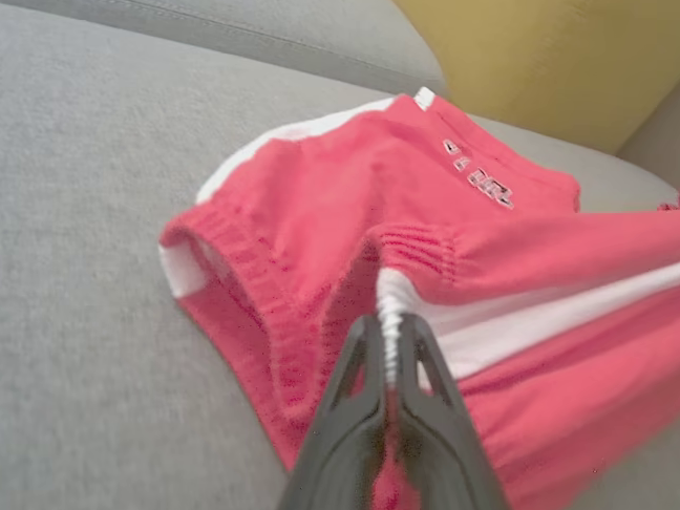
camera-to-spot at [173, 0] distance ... 48.6 cm
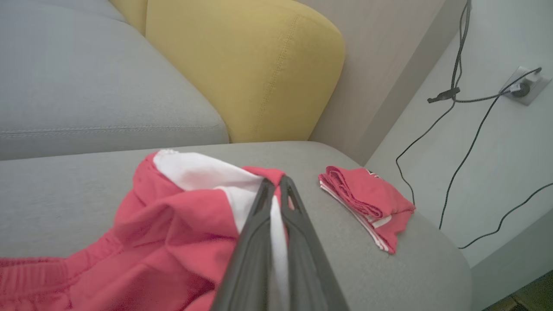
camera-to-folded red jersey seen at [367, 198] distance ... 37.6 cm
